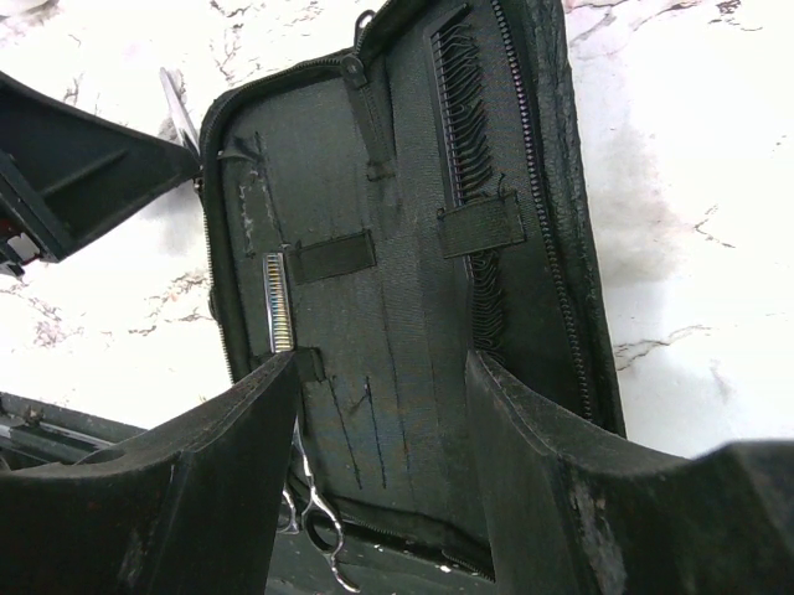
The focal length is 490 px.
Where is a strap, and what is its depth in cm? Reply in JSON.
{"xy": [486, 223], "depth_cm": 16.8}
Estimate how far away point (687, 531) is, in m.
0.041
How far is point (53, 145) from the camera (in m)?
0.198
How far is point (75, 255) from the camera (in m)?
0.337
